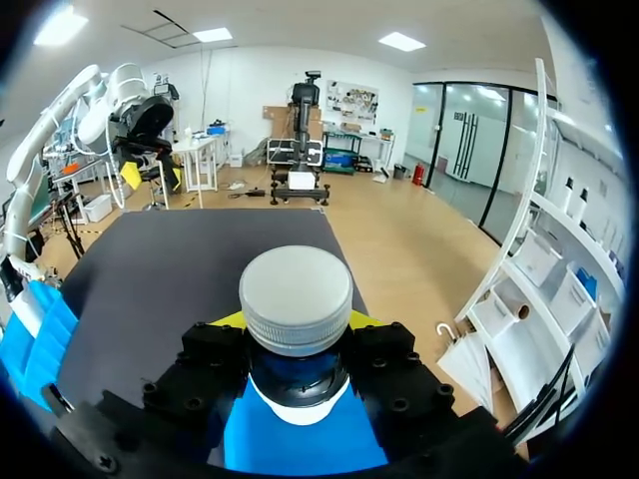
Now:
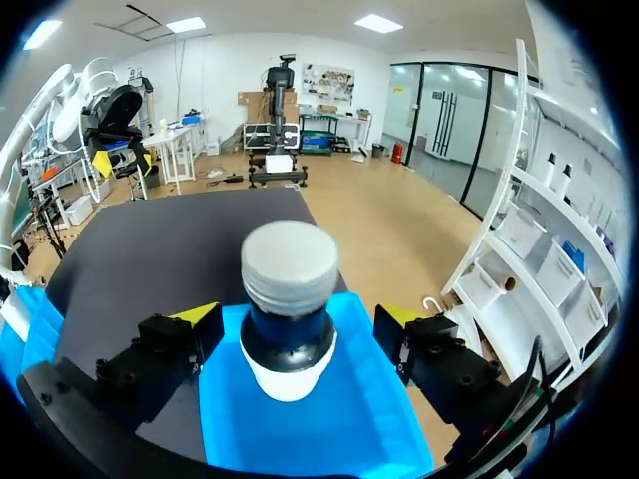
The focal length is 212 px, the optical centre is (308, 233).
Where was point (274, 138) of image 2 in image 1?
[297, 154]
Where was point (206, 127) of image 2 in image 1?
[230, 138]
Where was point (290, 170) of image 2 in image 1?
[312, 187]
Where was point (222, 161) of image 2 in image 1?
[244, 173]
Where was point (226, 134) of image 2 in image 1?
[249, 147]
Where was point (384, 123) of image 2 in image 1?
[407, 143]
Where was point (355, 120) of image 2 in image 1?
[378, 139]
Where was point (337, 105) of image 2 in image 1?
[361, 124]
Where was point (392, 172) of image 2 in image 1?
[413, 193]
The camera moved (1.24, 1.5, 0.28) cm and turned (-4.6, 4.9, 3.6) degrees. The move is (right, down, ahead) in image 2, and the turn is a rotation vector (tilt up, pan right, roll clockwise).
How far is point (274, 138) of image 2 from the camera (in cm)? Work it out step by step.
In image 1: (297, 154)
Lens distortion: too large to triangulate
Depth by eye ≈ 223.1 cm
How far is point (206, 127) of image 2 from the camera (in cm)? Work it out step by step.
In image 1: (230, 138)
Lens distortion: too large to triangulate
Depth by eye ≈ 335.5 cm
